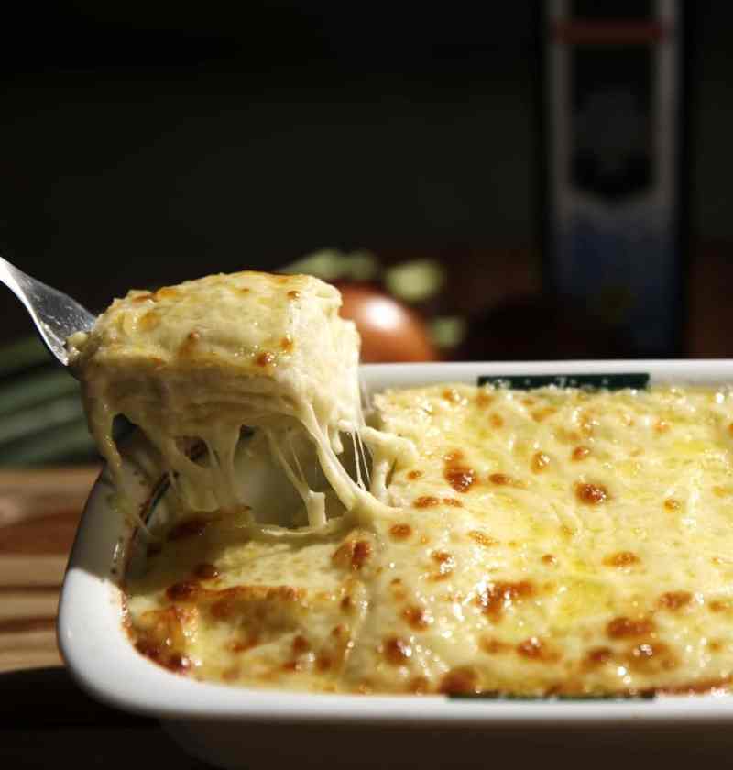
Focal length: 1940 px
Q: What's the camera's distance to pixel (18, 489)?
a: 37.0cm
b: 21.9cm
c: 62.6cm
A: c
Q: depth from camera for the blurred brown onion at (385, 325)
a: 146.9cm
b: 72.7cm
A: b
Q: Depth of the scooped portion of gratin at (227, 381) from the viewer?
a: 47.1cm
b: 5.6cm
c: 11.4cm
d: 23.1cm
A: a
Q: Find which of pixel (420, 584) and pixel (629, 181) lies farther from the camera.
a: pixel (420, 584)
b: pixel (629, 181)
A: b
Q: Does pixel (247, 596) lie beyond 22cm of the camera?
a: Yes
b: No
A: a
